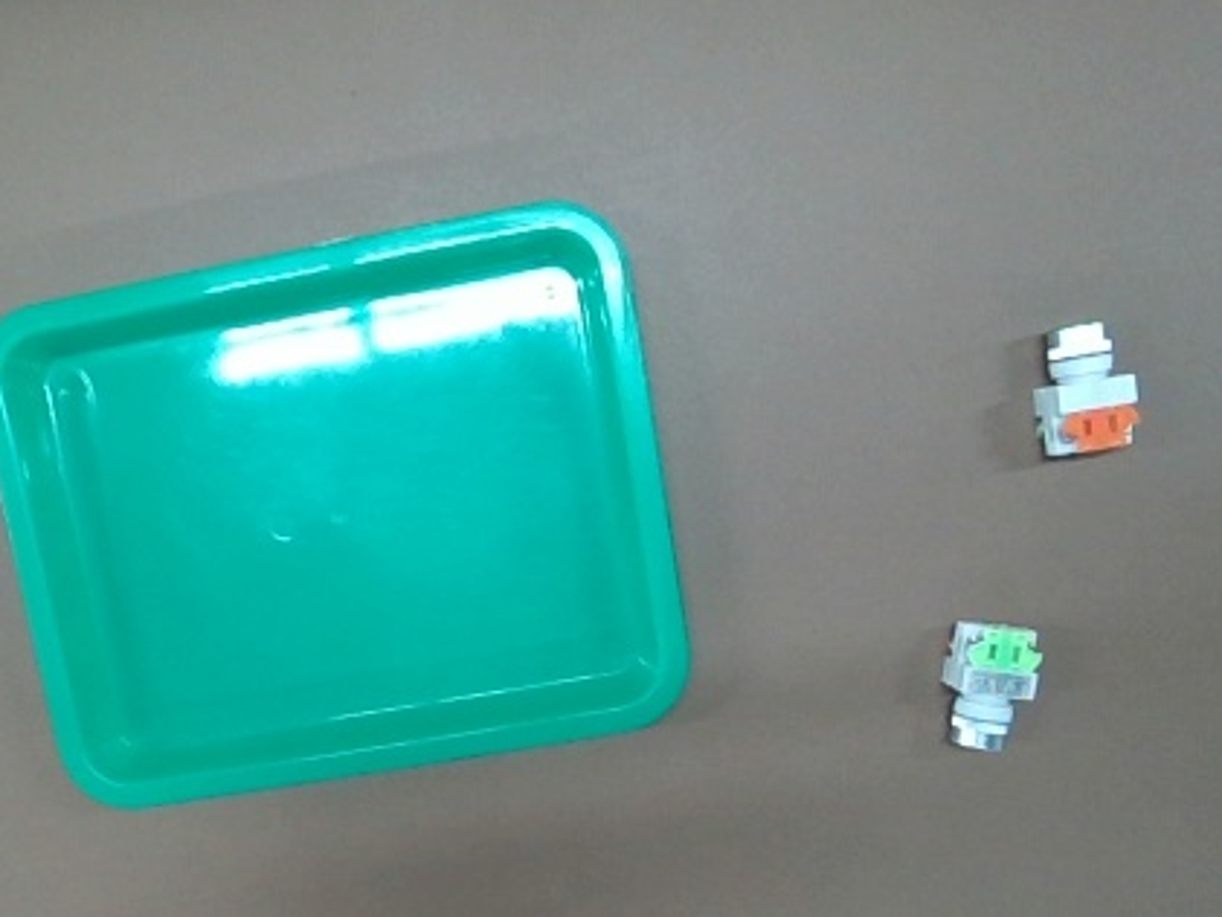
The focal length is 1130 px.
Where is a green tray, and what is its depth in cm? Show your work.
Position in the image: (335, 506)
Opposite edges: (19, 569), (656, 453)
Apparent span = √((656 - 19)² + (569 - 453)²) = 647 px
True span ≈ 33.2 cm
Distance from the camera = focal length × true span / apparent span = 1130 × 33.2 / 647 = 58.0 cm
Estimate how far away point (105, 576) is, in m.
0.607
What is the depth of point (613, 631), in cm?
59.1
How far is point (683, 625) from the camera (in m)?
0.565
